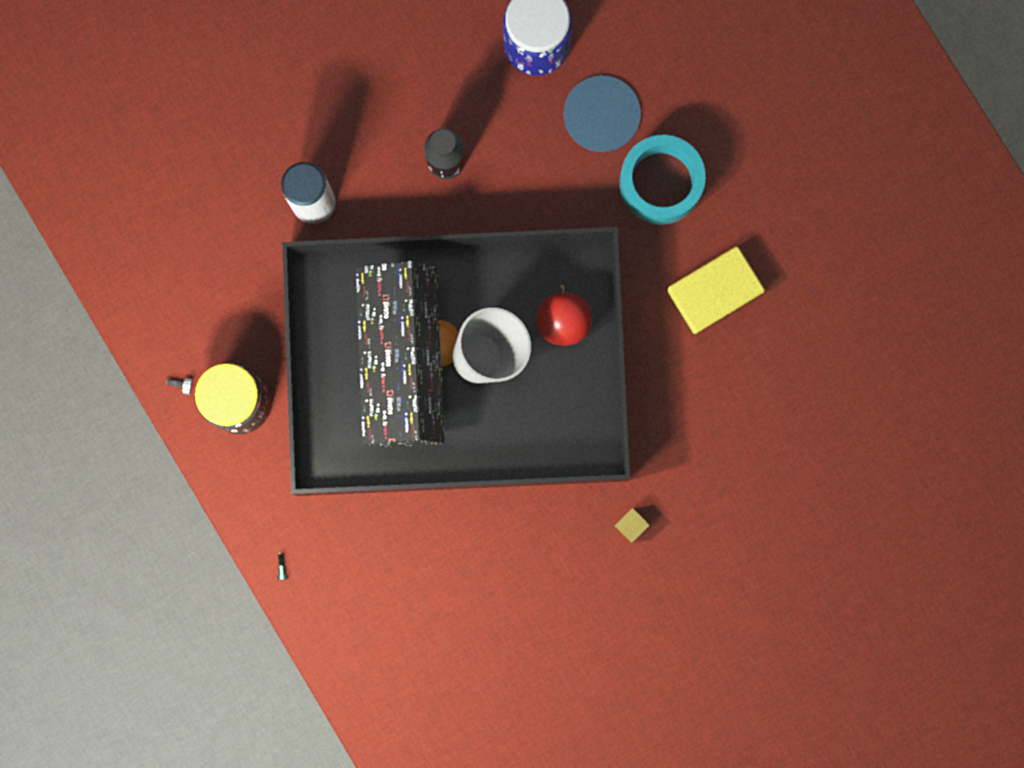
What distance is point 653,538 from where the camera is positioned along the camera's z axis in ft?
8.744

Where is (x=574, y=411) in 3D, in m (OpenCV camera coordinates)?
(0.076, 0.033, 2.677)

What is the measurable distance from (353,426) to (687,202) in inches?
19.16

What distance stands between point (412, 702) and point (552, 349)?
0.459 m

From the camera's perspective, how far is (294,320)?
2.682 metres

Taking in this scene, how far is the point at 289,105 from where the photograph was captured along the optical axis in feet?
8.908

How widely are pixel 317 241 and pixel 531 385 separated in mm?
313

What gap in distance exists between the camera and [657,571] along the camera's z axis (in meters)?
2.662

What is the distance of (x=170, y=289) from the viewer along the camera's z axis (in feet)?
8.844

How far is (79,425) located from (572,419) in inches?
45.70

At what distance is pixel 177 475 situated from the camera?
353.6 cm

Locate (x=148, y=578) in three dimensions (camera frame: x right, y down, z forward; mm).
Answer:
(-581, 311, 3522)

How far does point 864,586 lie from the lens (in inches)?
104.67

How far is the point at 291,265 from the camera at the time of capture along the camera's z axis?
8.779 ft
